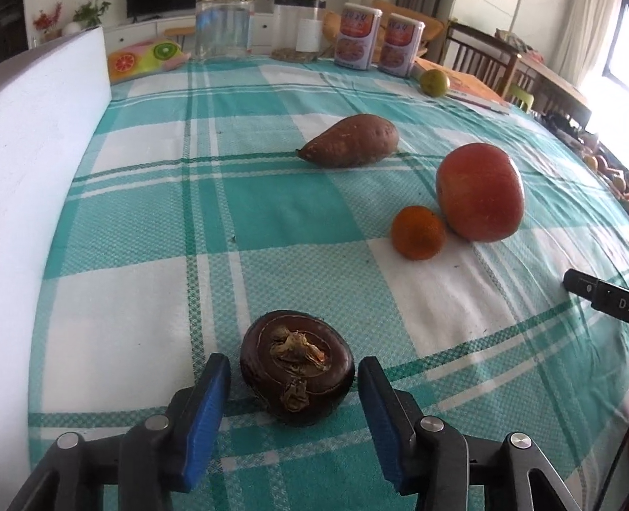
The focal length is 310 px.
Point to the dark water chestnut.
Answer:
(296, 374)

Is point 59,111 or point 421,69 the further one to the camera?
point 421,69

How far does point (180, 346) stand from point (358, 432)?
0.275 feet

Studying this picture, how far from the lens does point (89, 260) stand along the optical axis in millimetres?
141

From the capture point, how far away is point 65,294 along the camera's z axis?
0.124 meters

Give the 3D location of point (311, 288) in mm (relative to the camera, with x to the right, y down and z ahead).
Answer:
(-1, 16, 155)

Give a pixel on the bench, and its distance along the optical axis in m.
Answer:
[142,271], 0.143 m

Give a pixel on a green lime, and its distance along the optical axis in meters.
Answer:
(434,82), 0.428 meters

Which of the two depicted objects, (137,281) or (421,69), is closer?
(137,281)

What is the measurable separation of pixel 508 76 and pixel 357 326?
2.166 metres

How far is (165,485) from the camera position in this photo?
0.162ft

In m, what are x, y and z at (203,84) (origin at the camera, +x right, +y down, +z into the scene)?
(-0.132, -0.217, 0.332)

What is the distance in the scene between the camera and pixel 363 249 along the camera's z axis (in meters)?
0.179

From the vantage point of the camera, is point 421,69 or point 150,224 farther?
point 421,69

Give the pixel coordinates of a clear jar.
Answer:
(223, 22)

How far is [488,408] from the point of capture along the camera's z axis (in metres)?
0.123

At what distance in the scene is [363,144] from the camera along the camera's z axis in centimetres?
21.9

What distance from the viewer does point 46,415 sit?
0.084m

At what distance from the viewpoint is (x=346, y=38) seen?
16.95 inches

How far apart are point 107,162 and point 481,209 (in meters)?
0.267

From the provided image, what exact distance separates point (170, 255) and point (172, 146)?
11.9cm
